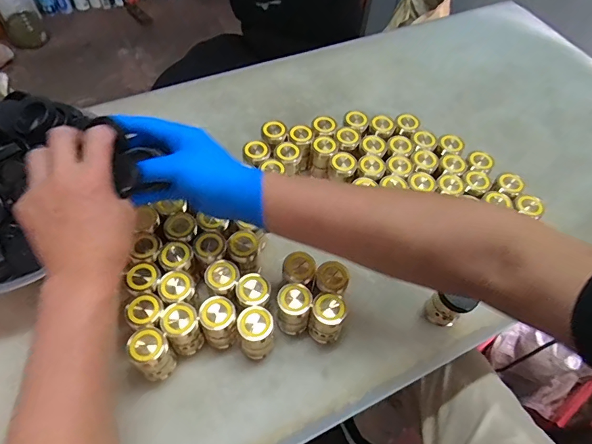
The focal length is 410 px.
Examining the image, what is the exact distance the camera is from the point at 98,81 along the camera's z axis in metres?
1.760

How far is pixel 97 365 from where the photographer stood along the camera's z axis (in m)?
0.307

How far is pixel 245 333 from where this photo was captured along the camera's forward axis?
1.380 ft

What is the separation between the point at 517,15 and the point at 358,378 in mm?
811

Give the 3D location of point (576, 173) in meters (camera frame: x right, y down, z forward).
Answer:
(0.438, -0.075, 0.634)

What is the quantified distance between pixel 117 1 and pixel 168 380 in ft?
7.788

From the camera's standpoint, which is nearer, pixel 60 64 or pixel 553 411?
pixel 553 411

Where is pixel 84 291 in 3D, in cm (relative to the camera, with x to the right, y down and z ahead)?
(-16.7, 5.5, 32.1)

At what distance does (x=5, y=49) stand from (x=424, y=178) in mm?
2154

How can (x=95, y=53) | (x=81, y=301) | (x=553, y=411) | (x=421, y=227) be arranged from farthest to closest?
(x=95, y=53) → (x=553, y=411) → (x=421, y=227) → (x=81, y=301)

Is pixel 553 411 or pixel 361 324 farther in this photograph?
pixel 553 411

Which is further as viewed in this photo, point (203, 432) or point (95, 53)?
point (95, 53)

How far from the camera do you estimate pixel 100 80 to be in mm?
1760

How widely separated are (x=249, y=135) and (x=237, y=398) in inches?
15.73

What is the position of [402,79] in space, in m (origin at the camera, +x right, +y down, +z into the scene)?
(0.199, -0.267, 0.760)

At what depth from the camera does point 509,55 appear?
790 millimetres

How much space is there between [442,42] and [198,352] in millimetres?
729

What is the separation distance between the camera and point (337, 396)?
0.452m

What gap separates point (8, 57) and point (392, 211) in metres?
2.219

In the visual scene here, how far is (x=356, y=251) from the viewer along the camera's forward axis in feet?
1.241

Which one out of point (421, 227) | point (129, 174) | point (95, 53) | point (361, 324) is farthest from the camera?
point (95, 53)

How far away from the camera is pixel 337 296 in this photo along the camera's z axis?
453 mm

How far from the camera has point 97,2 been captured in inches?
85.10
